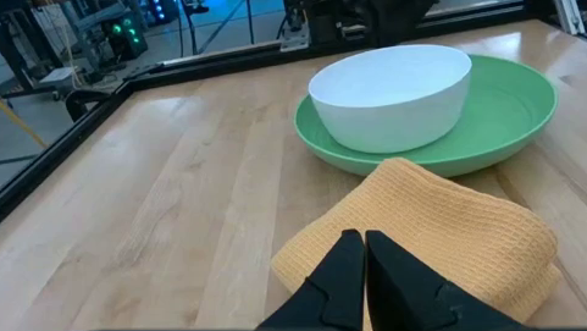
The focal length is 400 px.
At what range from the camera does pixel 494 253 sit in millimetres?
184

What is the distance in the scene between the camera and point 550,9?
24.62 inches

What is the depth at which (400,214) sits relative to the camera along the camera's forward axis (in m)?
0.232

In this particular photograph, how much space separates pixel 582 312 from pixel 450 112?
0.196 m

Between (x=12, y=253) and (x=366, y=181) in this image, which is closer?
(x=366, y=181)

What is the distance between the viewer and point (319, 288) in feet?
0.231

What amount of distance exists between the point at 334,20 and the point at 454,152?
412 millimetres

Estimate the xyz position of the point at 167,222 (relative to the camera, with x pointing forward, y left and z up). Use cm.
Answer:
(36.8, 11.3, -5.2)

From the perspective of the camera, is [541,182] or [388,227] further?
[541,182]

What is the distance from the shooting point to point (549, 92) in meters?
0.343

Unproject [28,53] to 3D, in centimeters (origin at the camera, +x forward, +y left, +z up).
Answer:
(415.9, 259.4, 110.0)

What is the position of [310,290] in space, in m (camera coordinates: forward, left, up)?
(0.070, -0.003, -0.022)

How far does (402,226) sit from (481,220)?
44 millimetres

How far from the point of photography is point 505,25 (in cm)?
65.3

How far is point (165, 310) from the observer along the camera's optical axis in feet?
0.906

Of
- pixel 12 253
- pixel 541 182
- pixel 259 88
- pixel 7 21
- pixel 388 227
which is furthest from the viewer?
pixel 7 21

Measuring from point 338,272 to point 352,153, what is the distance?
0.988 ft

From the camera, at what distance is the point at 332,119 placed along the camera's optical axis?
1.175ft

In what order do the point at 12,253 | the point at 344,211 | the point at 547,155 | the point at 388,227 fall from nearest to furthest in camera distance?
the point at 388,227 < the point at 344,211 < the point at 547,155 < the point at 12,253

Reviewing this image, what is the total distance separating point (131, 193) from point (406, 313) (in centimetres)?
41.2

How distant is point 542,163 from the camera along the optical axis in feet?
1.040

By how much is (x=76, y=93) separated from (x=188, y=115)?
0.219m

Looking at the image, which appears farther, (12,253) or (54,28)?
(54,28)
